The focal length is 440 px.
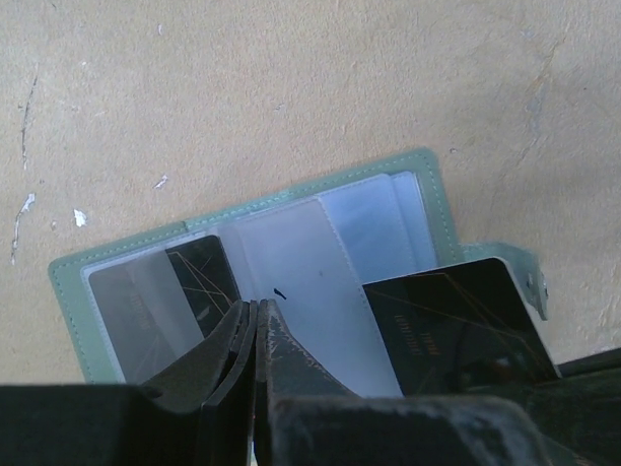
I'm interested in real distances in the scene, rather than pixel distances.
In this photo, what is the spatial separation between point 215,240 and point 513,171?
4.81 inches

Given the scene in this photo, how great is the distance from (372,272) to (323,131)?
2.31 inches

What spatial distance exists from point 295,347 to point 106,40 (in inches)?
5.64

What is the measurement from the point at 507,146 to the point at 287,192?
3.54 inches

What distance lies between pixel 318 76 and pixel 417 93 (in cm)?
4.0

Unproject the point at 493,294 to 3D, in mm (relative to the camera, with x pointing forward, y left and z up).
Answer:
(115, -47, -16)

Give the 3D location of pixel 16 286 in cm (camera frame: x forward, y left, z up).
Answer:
(17.1, 12.1, -2.2)

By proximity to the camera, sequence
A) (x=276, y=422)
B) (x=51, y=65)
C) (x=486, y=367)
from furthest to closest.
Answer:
(x=51, y=65) → (x=486, y=367) → (x=276, y=422)

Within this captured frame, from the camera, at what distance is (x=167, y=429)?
4.1cm

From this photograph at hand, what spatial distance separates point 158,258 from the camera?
0.541 feet

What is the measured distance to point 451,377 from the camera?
0.135 metres

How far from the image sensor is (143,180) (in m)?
0.171

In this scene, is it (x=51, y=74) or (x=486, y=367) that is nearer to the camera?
(x=486, y=367)

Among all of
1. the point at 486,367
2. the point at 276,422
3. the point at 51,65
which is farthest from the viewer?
the point at 51,65

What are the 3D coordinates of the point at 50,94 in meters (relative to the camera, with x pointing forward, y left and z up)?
(0.165, 0.103, 0.055)

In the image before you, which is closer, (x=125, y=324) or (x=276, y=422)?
(x=276, y=422)

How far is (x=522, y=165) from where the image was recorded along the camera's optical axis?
0.592 feet

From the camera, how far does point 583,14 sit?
0.579 feet

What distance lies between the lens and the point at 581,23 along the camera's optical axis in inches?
6.96

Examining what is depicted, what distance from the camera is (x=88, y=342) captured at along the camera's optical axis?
16.8 cm

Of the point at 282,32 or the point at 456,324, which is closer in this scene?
the point at 456,324

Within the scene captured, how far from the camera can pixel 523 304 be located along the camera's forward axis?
4.40 inches

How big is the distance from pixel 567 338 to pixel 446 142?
0.318 ft
